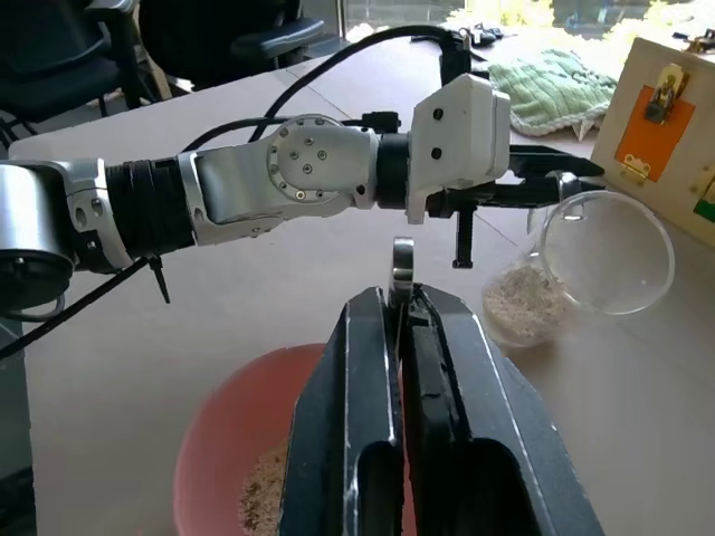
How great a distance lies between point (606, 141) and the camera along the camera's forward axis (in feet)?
1.503

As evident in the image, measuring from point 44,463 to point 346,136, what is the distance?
27.1 centimetres

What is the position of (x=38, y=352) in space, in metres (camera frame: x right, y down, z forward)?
(-0.222, 0.060, 0.312)

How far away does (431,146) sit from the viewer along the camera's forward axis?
0.237 metres

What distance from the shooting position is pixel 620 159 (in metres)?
0.449

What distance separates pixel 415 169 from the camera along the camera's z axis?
0.810 feet

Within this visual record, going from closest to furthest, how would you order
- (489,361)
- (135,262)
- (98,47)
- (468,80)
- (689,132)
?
1. (489,361)
2. (468,80)
3. (135,262)
4. (689,132)
5. (98,47)

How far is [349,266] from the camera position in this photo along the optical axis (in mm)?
376

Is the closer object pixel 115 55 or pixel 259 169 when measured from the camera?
pixel 259 169

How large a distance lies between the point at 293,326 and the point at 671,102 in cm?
37.4

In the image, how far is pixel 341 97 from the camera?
1.958 feet

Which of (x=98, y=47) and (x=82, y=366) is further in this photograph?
(x=98, y=47)

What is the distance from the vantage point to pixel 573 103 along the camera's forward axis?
1.726 ft

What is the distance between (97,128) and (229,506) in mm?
514

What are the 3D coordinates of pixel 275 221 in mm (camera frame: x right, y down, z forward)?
(-47, -29, 277)

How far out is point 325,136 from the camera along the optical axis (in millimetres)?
254

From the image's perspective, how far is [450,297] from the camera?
0.282 feet

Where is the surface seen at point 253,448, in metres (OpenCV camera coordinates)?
(-0.059, 0.108, 0.266)

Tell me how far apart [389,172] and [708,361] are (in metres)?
0.262

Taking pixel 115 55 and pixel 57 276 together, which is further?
pixel 115 55

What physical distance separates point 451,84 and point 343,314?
0.597ft

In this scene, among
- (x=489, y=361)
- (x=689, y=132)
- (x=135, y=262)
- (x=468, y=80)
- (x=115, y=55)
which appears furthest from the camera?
(x=115, y=55)

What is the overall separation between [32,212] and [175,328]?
126mm
